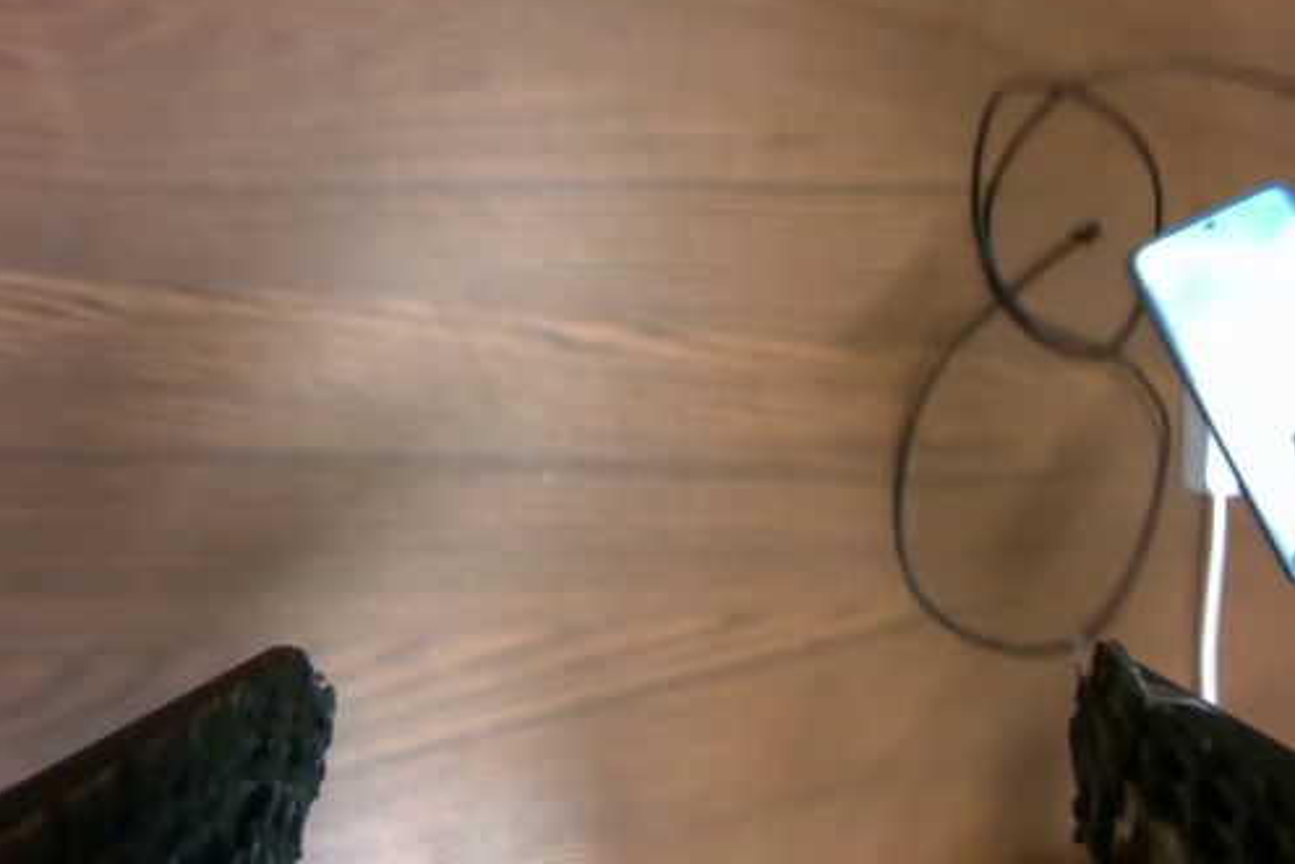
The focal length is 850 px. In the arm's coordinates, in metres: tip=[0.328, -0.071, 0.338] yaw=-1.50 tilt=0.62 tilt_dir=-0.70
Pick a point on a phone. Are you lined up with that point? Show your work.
Phone: pixel (1251, 304)
Spot straight below the gripper: (385, 445)
Error right in the image ~ 0.329 m
Error up in the image ~ 0.070 m
Image right, in the arm's axes = (cos(yaw), sin(yaw)) = (cos(-1.50), sin(-1.50)) = (0.071, -0.997)
Image up, in the arm's axes = (-sin(yaw), cos(yaw)) = (0.997, 0.071)
Move = error right * image right + error up * image up = 0.329 * (0.071, -0.997) + 0.070 * (0.997, 0.071) = (0.093, -0.323) m
Goal = tip + move = (0.328, -0.071) + (0.093, -0.323) = (0.421, -0.394) m
Length of the move = sqrt(0.093**2 + (-0.323)**2) = 0.336 m
Lined up (within 0.02 m)? 0.336 >= 0.02, so no
